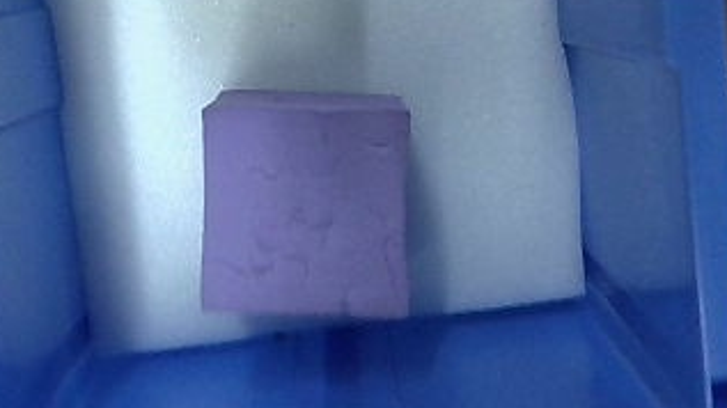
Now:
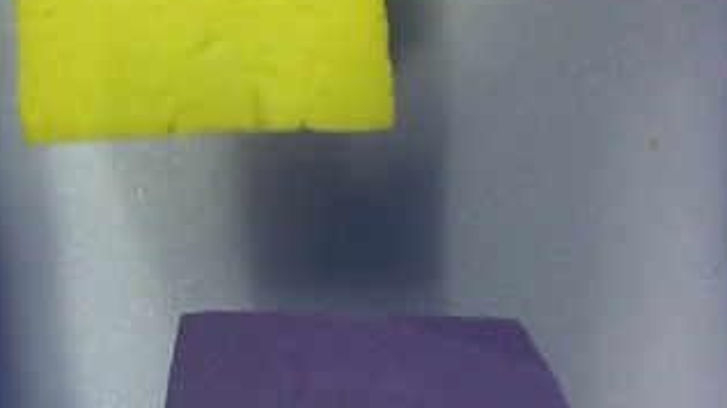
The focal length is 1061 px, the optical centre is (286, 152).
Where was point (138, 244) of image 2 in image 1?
[165, 15]
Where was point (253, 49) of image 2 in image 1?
out of view
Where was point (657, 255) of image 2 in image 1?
[502, 16]
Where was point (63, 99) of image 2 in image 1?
out of view
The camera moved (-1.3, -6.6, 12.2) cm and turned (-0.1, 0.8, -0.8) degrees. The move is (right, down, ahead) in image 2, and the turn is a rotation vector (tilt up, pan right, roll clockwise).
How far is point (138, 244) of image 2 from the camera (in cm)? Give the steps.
Same point in image 1: (165, 15)
Lens distortion: small
With the camera's turn undone = (165, 15) rotated by (0.1, -0.8, 0.8) degrees = (152, 11)
Parallax in y = 11 − 244 = -233 px
Pixels from centre = 11 − 152 = -141 px
Depth = (focal length × move down − pixels from centre × move ahead) ÷ parallax = (1061 × (-6.6) − (-141) × 12.2) ÷ (-233) = (-7002.6 − (-1720.2)) ÷ (-233) = -5282.4 ÷ (-233) = 22.7 cm
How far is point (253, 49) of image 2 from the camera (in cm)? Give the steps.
Same point in image 1: out of view, so can't triangulate
Depth ≈ 16.1 cm
